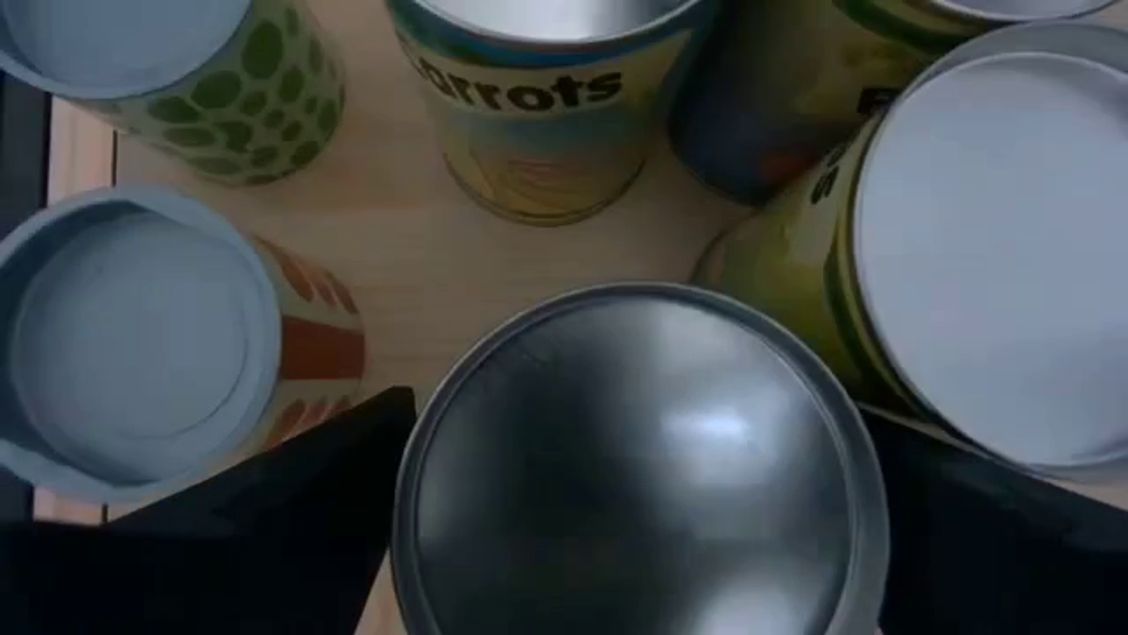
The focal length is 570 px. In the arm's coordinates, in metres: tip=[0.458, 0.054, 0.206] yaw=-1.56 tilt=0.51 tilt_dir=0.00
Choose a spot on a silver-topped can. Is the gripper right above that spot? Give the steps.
Silver-topped can: at (637, 477)
Spot straight below the gripper: (620, 422)
Gap right in the picture ≈ 0.000 m
Gap up in the picture ≈ -0.008 m
Picture right, in the arm's axes = (cos(yaw), sin(yaw)) = (cos(-1.56), sin(-1.56)) = (0.011, -1.000)
Picture up, in the arm's axes = (-sin(yaw), cos(yaw)) = (1.000, 0.011)
Move = gap right · picture right + gap up · picture up = 0.000 · (0.011, -1.000) + (-0.008) · (1.000, 0.011) = (-0.008, 0.000) m
New position = tip + move = (0.458, 0.054) + (-0.008, 0.000) = (0.450, 0.054) m
Length of the move = √((-0.008)² + 0.000²) = 0.008 m
Lined up (within 0.02 m)? 0.008 < 0.02, so yes
